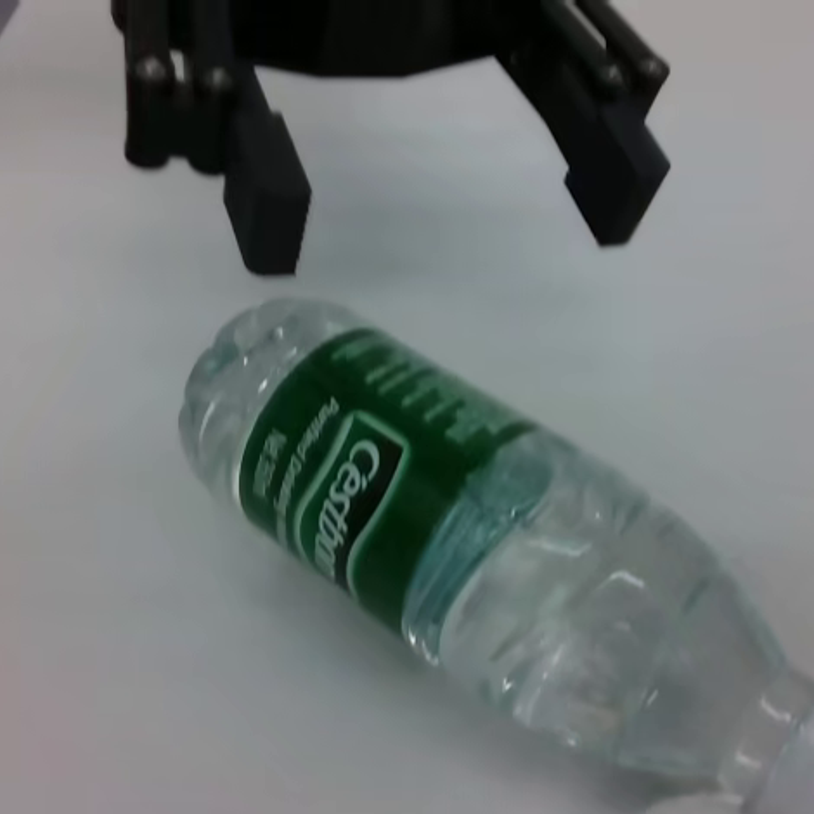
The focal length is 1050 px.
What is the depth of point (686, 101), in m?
0.482
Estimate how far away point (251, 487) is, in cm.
24.8
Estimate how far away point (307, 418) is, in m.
0.240
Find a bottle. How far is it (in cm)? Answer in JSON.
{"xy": [508, 553], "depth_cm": 21.9}
